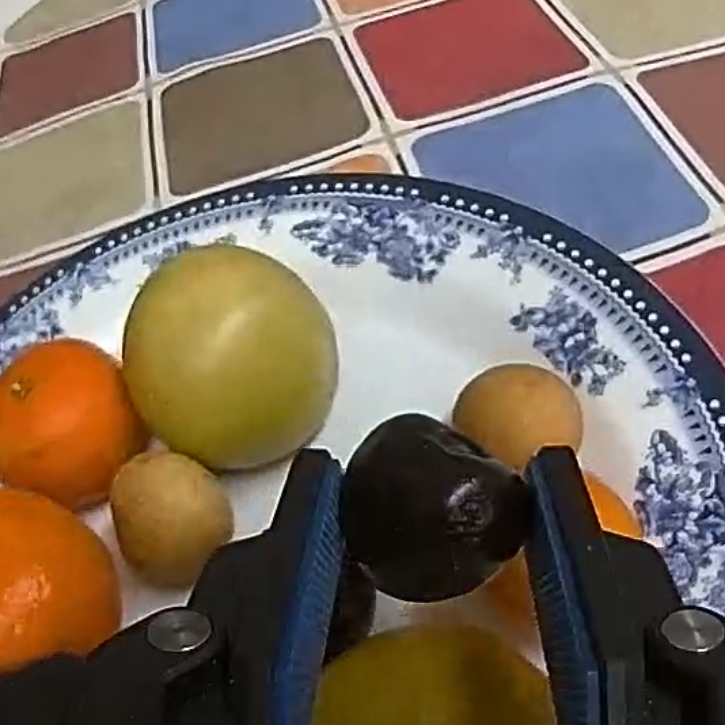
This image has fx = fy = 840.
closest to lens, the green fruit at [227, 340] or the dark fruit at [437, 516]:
the dark fruit
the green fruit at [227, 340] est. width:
0.048 metres
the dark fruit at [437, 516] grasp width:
0.026 metres
